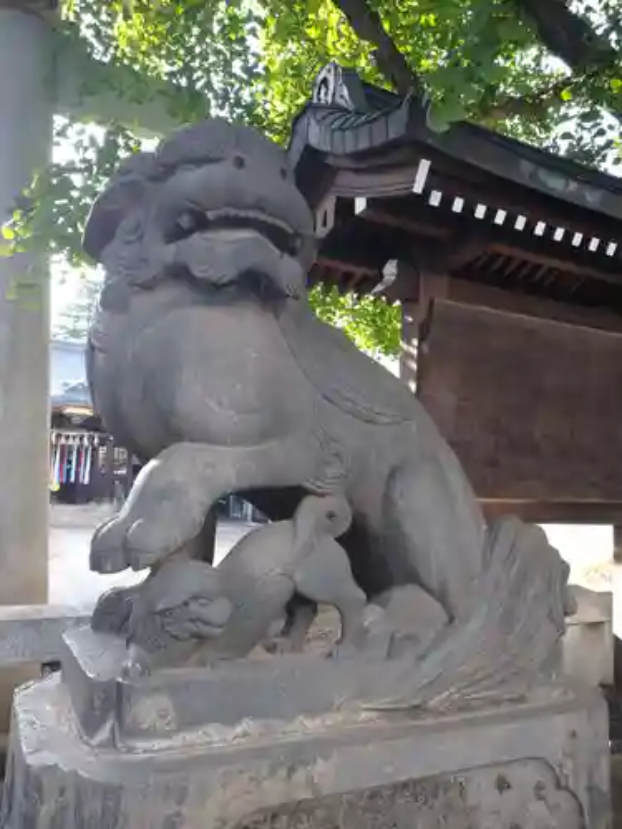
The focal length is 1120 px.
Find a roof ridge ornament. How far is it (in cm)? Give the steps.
Position in the image: (339, 88)
Edge pixels: (317, 77), (369, 105)
Apparent size = sqrt((369 - 317)^2 + (105 - 77)^2) = 59 px
Actual size: about 25.0 cm
Depth = focal length * actual size / apparent size = 1120 * 25.0 / 59 = 474.6 cm
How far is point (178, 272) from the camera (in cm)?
274.7
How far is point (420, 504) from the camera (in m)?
2.828
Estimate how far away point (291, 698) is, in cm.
261.7
